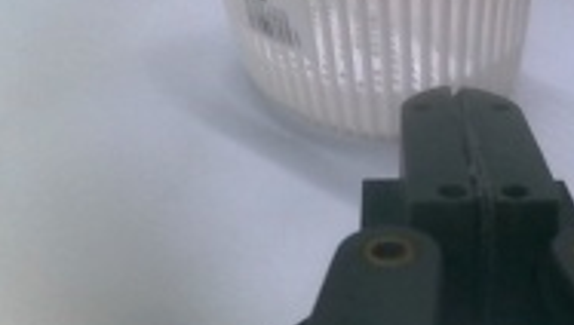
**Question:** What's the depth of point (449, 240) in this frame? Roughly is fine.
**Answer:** 8 centimeters

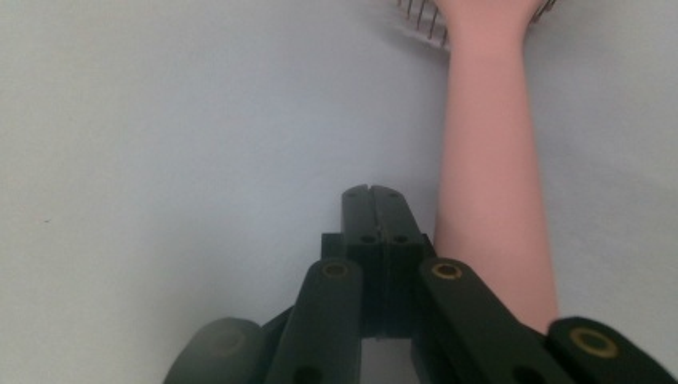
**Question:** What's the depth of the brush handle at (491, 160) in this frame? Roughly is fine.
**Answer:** 8 centimeters

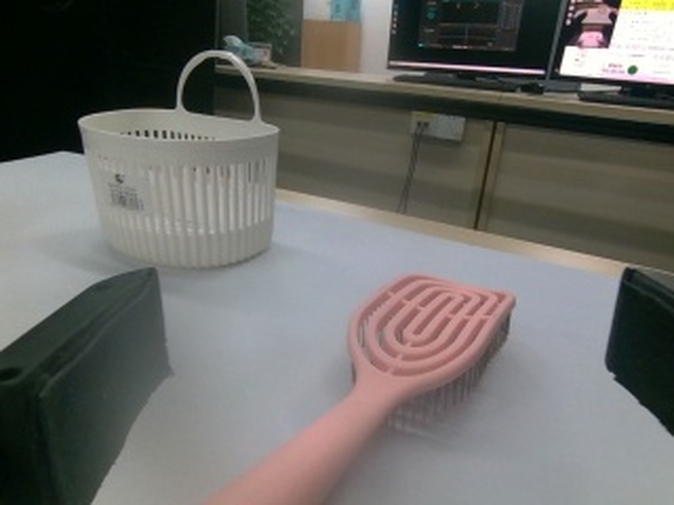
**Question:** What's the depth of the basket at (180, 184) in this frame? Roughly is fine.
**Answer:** 32 centimeters

